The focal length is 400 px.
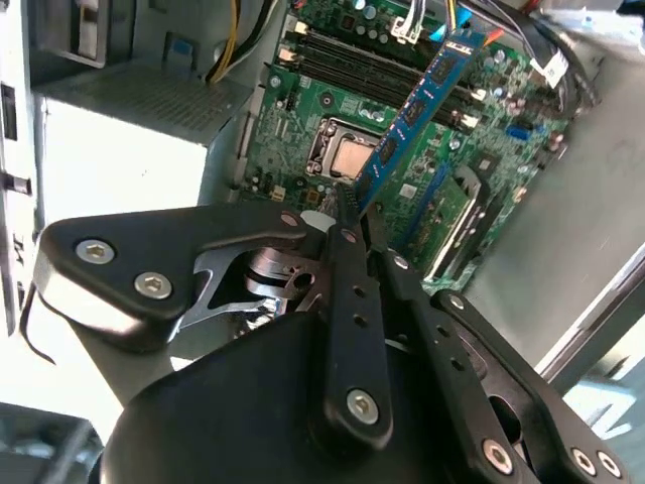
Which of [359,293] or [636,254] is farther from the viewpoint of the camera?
[636,254]

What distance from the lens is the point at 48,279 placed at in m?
0.071

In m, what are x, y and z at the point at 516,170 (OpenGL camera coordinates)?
(0.170, 0.059, -0.346)

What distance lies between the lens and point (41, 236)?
2.92 inches

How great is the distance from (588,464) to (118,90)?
0.840 ft

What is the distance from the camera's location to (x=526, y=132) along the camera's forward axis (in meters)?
0.324

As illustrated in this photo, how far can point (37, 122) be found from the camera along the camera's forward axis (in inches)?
7.40

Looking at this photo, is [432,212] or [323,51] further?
[432,212]

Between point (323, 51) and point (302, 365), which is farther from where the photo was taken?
point (323, 51)

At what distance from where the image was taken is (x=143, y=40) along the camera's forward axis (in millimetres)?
307

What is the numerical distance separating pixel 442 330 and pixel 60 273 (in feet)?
0.271

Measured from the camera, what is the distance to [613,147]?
0.279 metres

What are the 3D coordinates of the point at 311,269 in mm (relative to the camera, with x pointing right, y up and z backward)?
(-3, -9, -120)

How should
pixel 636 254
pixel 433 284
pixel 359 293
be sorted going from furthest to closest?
1. pixel 433 284
2. pixel 636 254
3. pixel 359 293

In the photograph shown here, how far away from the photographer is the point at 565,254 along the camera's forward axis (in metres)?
0.296

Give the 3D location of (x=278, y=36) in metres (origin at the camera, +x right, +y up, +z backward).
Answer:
(-0.032, 0.151, -0.296)

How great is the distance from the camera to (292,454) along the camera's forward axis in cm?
6.1

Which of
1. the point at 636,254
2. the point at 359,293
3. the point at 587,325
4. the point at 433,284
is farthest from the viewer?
the point at 433,284

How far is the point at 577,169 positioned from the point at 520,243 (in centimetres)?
7.6

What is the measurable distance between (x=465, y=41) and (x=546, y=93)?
0.210 meters

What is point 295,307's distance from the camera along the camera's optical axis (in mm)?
121

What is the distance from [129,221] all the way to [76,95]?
150 millimetres

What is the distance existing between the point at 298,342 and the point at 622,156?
292mm
